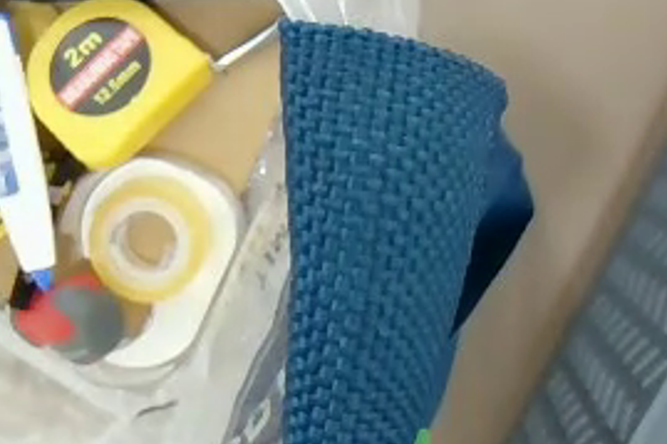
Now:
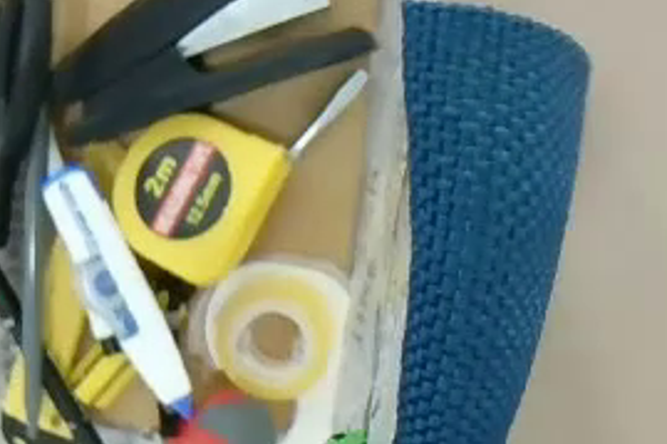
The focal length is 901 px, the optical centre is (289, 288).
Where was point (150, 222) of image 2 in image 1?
[57, 89]
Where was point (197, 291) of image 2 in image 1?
[86, 172]
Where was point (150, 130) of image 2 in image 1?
[86, 2]
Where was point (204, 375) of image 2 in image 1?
[71, 257]
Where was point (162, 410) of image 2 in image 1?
[20, 278]
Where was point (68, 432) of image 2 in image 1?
out of view
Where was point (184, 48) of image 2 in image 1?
out of view
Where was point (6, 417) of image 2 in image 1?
out of view
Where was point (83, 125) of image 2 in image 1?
out of view
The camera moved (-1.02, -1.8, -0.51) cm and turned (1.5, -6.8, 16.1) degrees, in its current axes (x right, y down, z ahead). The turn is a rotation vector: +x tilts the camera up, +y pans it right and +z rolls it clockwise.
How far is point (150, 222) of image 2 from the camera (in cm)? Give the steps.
Same point in image 1: (57, 89)
Lens distortion: too large to triangulate
Estimated depth ≈ 32.5 cm
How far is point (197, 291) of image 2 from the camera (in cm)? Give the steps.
Same point in image 1: (86, 172)
Lens distortion: small
With the camera's turn undone = (86, 172) rotated by (-1.5, 6.8, -16.1) degrees = (175, 242)
Disparity in y = 242 - 291 = -49 px
Pixels from centre = 242 - 288 = -46 px
Depth = (focal length × move down - pixels from centre × move ahead) / disparity = (901 × (-1.8) - (-46) × (-0.51)) / (-49) = (-1621.8 - 23.46) / (-49) = -1645.26 / (-49) = 33.6 cm
